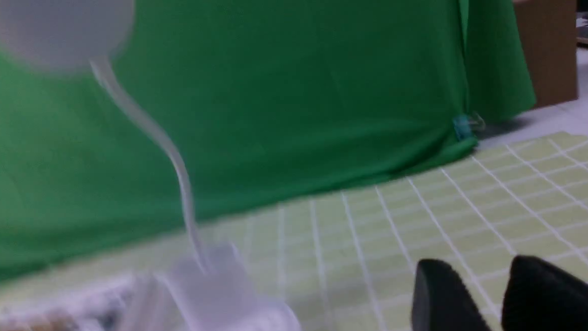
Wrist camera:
closer to camera (the lamp at (215, 285) vs the cardboard box at (544, 43)) ... The lamp
closest between pixel (36, 41) and pixel (569, 270) ... Pixel (36, 41)
pixel (207, 128) depth beyond pixel (114, 47) ... 39.4cm
measured depth of pixel (153, 278) ... 58.0cm
distance from the lamp at (215, 285) to the cardboard box at (544, 43) ... 63.4cm
